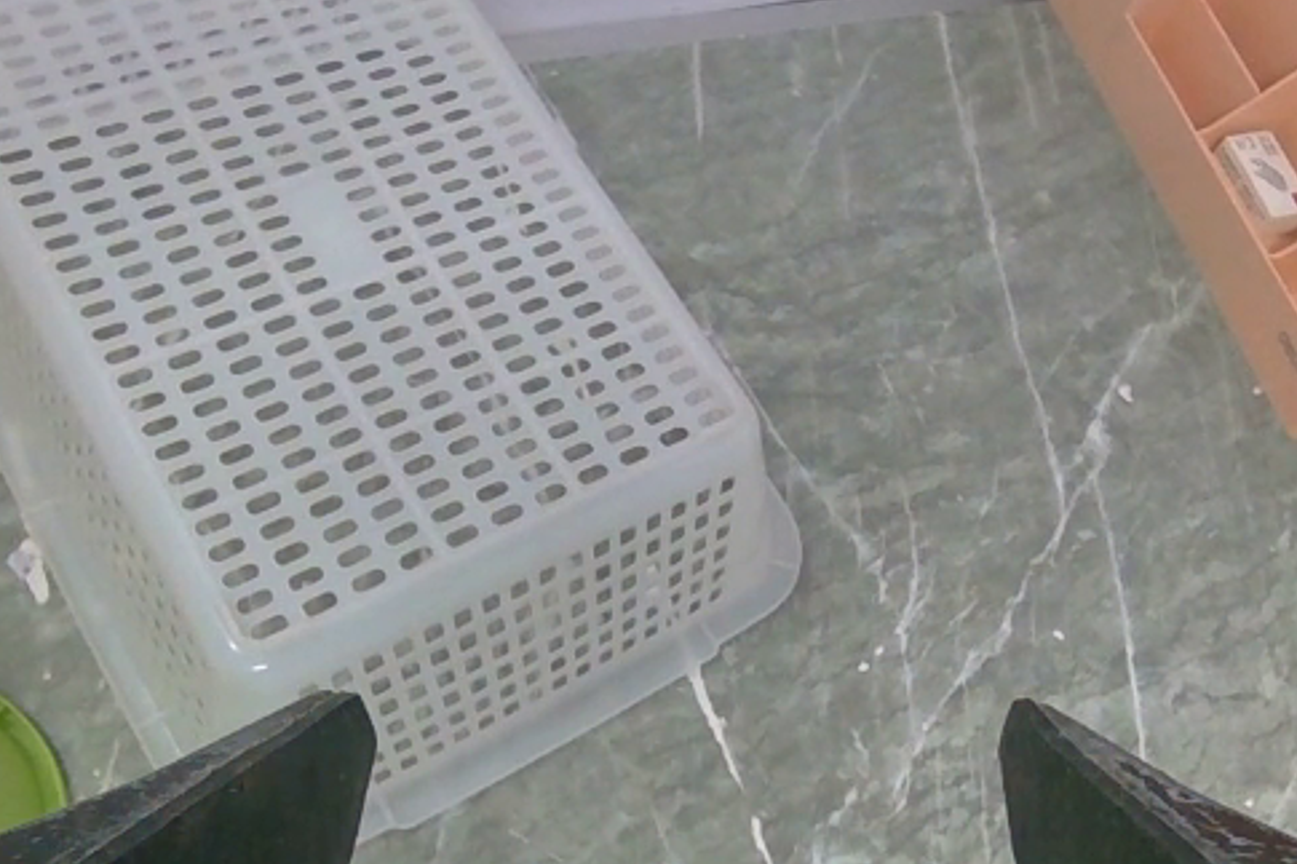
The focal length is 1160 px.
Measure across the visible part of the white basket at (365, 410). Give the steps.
Real size ≈ 25.0 cm
Edges: (16, 498), (601, 191)
Apparent size = √((601 − 16)² + (498 − 191)²) = 661 px
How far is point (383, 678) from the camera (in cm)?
36.5
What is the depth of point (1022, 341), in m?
0.569
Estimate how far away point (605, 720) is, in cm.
45.3
